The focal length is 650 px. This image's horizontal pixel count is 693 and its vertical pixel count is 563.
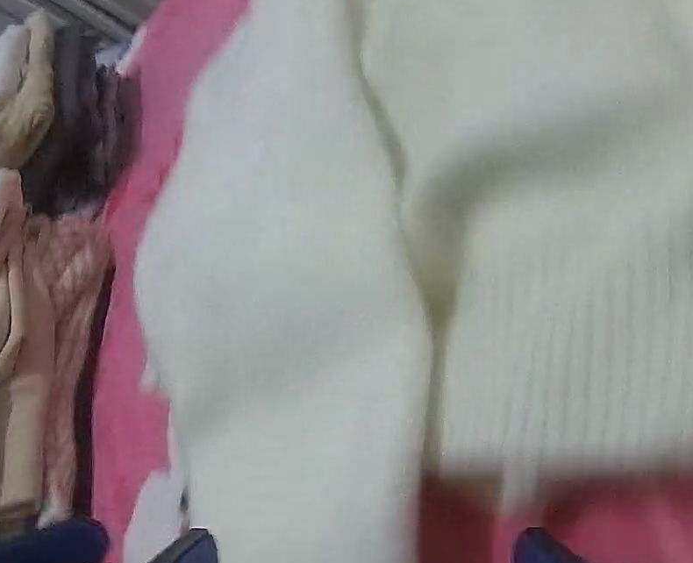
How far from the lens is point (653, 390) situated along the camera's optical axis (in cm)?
14.4

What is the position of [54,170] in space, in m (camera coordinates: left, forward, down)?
(0.296, 0.621, -0.121)

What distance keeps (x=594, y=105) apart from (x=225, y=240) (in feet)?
0.532

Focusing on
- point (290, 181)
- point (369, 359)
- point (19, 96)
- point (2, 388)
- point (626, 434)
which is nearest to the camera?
point (626, 434)

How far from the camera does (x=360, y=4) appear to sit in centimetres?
30.8

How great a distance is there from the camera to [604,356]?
156mm

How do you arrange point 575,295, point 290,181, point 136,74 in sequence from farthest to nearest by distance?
1. point 136,74
2. point 290,181
3. point 575,295

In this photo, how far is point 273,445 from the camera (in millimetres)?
226

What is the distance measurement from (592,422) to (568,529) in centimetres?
3.6

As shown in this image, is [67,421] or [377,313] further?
[67,421]

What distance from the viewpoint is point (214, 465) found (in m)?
0.250

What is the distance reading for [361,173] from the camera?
0.241 meters

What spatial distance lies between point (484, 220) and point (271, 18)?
200 mm

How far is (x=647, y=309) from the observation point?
0.153m

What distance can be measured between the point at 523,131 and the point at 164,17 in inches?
30.99

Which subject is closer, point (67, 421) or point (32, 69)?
point (67, 421)

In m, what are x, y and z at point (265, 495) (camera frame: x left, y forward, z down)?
(0.028, 0.217, 0.073)

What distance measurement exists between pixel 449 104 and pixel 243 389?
131 mm

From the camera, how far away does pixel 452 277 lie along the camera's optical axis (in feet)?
0.710

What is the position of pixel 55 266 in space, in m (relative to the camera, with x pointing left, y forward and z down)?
(0.239, 0.507, -0.019)

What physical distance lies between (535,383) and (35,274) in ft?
1.419

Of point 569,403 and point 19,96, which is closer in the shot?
point 569,403

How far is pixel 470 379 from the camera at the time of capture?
184 mm
